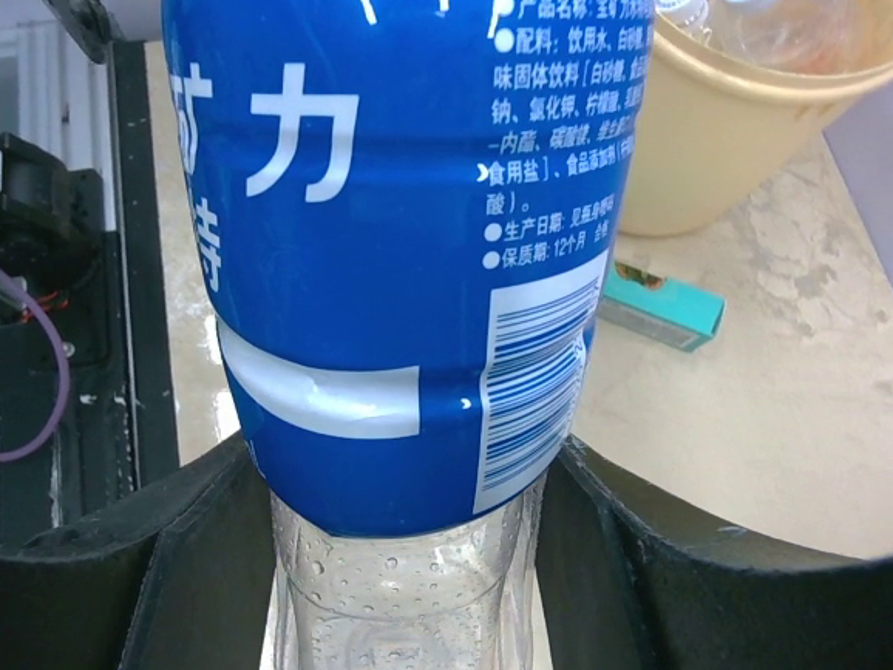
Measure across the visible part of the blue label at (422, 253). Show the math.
True span ≈ 5.1 cm
Edges: (200, 253), (607, 253)
Apparent span = 607 - 200 = 407 px
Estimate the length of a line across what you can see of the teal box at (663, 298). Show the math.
True span ≈ 5.7 cm
Edges: (651, 336), (670, 278)
Apparent span = √((670 - 651)² + (336 - 278)²) = 61 px
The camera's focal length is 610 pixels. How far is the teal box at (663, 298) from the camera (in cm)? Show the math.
Distance from the camera = focal length × true span / apparent span = 610 × 5.7 / 61 = 57.0 cm
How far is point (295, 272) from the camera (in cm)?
6.6
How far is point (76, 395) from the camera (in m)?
0.538
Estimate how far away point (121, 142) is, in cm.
62.1
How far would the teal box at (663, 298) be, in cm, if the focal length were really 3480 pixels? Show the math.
Distance from the camera = focal length × true span / apparent span = 3480 × 5.7 / 61 = 325.2 cm
